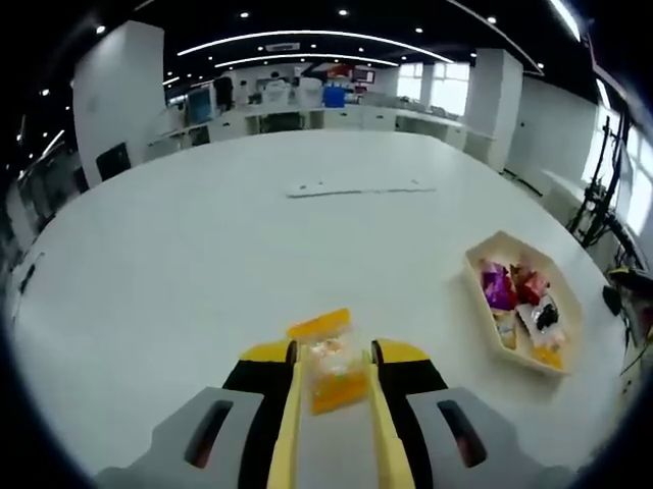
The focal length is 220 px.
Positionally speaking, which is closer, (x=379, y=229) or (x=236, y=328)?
(x=236, y=328)

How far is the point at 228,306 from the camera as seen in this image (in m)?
0.186

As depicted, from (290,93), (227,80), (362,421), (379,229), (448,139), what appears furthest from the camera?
(227,80)

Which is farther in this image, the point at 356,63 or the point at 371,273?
the point at 356,63

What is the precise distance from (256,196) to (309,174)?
0.125 m

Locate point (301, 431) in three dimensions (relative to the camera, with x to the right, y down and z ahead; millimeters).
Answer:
(-23, 127, 108)

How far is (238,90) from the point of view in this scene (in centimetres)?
445.5

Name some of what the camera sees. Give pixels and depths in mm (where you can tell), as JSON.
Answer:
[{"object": "hexagonal tray", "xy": [571, 296]}, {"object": "orange snack packet", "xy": [333, 362], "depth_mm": 134}]

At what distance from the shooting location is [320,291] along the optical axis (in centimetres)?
20.6

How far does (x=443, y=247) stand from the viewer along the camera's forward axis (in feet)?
0.863

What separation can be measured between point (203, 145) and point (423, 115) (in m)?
3.000

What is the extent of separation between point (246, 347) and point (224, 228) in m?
0.184

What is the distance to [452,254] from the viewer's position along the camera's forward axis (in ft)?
0.832

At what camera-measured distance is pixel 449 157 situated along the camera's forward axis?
0.642 m

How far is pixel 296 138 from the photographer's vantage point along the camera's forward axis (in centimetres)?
69.6

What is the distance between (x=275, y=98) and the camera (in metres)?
1.697

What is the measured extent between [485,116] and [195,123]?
4494 millimetres

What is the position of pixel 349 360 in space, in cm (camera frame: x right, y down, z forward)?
(1.1, 7.6, 13.3)
